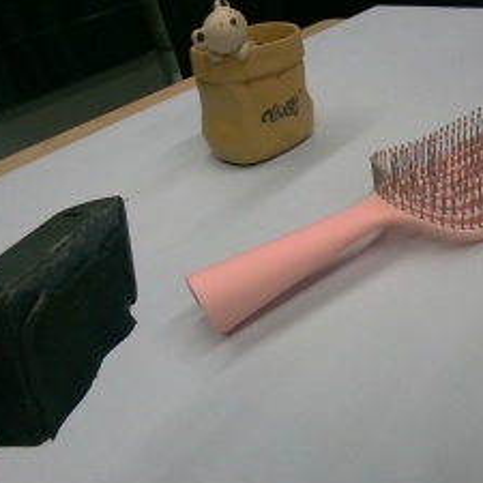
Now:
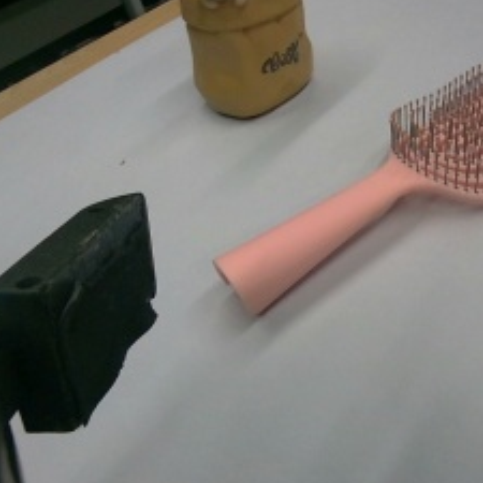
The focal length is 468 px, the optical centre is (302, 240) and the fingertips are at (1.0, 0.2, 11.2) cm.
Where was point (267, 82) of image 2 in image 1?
[266, 131]
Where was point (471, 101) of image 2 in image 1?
[453, 146]
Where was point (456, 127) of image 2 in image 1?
[437, 169]
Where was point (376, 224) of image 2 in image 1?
[355, 257]
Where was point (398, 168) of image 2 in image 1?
[377, 203]
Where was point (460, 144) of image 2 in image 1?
[440, 184]
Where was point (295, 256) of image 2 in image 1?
[266, 278]
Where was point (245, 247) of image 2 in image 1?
[218, 266]
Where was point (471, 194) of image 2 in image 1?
[448, 229]
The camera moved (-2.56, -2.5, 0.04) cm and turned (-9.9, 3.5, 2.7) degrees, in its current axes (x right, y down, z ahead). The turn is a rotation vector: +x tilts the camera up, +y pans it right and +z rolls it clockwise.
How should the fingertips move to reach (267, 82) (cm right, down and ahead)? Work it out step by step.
In image 1: (266, 131)
Lens distortion: small
Without the rotation = (266, 131) rotated by (9.9, -3.5, -2.7) degrees = (227, 43)
Shift in x = 227 - 267 = -40 px
Pixels from centre = 227 - 302 = -75 px
Depth = (focal length · move right - pixels from centre · move ahead) / shift = (468 · (-2.56) - (-75) · 0.04) / (-40) = (-1198.08 - (-3)) / (-40) = -1195.08 / (-40) = 29.9 cm
Right of the camera = (x - centre x) · depth / focal length = (267 - 302) · 29.9 / 468 = -2.2 cm
Down from the camera = (y - centre y) · depth / focal length = (82 - 240) · 29.9 / 468 = -10.1 cm
Offset = (right, down, depth) - fingertips = (-2.2, -10.1, 29.9) - (1.0, 0.2, 11.2) = (-3.2, -10.3, 18.7) cm
Between the fingers? no
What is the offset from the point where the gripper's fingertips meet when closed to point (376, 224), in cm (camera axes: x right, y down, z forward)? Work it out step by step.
In image 1: (355, 257)
Lens distortion: small
Without the rotation = (355, 257) rotated by (9.9, -3.5, -2.7) degrees = (325, 174)
Shift in x = 325 - 376 = -51 px
Pixels from centre = 325 - 302 = 23 px
Depth = (focal length · move right - pixels from centre · move ahead) / shift = (468 · (-2.56) - 23 · 0.04) / (-51) = (-1198.08 - 0.92) / (-51) = -1199 / (-51) = 23.5 cm
Right of the camera = (x - centre x) · depth / focal length = (376 - 302) · 23.5 / 468 = 3.7 cm
Down from the camera = (y - centre y) · depth / focal length = (224 - 240) · 23.5 / 468 = -0.8 cm
Offset = (right, down, depth) - fingertips = (3.7, -0.8, 23.5) - (1.0, 0.2, 11.2) = (2.7, -1.0, 12.3) cm
Between the fingers? no
